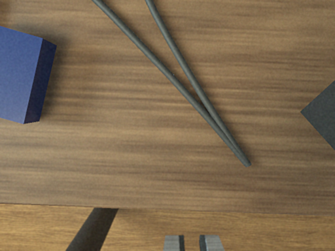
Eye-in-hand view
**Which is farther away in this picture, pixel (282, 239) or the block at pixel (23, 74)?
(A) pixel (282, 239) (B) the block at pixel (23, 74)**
(A) pixel (282, 239)

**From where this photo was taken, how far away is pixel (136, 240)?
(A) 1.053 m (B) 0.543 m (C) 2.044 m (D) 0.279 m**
(A) 1.053 m

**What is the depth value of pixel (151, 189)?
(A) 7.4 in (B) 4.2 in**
(A) 7.4 in

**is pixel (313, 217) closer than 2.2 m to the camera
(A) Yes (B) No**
(A) Yes

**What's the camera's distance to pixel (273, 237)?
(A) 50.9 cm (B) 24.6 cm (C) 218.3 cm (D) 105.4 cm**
(D) 105.4 cm

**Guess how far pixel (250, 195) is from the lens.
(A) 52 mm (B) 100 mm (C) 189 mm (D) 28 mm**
(C) 189 mm

